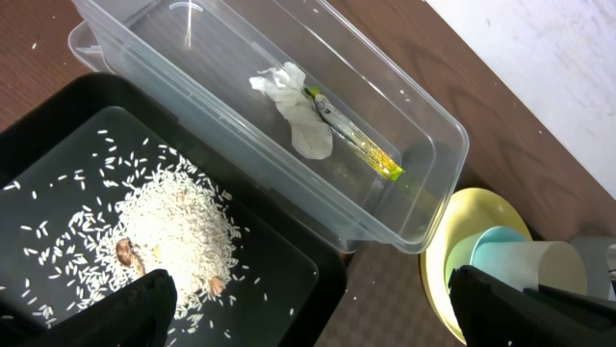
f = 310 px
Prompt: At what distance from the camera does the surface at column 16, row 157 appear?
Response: about 22.6 centimetres

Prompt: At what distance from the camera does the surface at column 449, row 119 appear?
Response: about 27.7 centimetres

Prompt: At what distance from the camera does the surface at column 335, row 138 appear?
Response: about 31.4 centimetres

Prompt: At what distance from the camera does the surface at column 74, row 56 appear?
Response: about 26.5 centimetres

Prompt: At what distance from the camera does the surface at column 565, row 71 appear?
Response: about 43.8 centimetres

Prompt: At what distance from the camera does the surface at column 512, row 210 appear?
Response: about 39.9 centimetres

